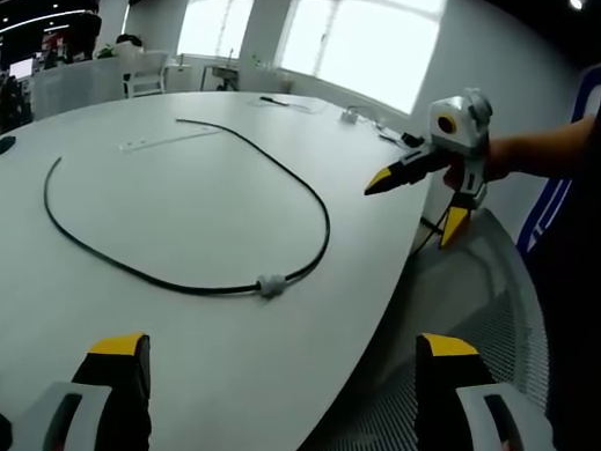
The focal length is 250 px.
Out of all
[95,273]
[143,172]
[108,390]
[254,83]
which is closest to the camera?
[108,390]

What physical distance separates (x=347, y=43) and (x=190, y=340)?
3.013m

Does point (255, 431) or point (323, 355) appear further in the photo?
point (323, 355)

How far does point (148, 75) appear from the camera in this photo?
2289 mm

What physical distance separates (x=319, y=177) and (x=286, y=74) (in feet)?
9.274

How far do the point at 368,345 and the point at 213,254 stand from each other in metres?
0.227

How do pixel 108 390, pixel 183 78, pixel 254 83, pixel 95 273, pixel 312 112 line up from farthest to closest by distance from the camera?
1. pixel 183 78
2. pixel 254 83
3. pixel 312 112
4. pixel 95 273
5. pixel 108 390

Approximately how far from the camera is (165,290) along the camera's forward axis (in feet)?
0.748

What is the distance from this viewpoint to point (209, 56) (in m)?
3.182

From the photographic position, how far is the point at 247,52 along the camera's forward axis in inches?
111.92

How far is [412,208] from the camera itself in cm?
61.0

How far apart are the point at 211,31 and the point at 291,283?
178.19 inches

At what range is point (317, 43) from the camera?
7.749ft

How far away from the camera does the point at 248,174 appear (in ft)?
1.598

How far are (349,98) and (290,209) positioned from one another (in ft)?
8.250

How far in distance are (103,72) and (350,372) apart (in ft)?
4.353

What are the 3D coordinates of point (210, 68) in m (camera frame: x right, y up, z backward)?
(-1.259, 2.293, -2.857)

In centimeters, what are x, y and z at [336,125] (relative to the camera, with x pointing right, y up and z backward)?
(19.3, 52.1, -119.9)

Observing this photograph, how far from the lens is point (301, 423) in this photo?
164mm

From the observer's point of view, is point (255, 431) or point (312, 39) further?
point (312, 39)

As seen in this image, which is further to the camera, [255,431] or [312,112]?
[312,112]

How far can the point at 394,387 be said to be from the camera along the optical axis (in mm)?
194

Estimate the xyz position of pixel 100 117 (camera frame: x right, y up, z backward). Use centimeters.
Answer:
(-67.5, 38.0, -56.9)
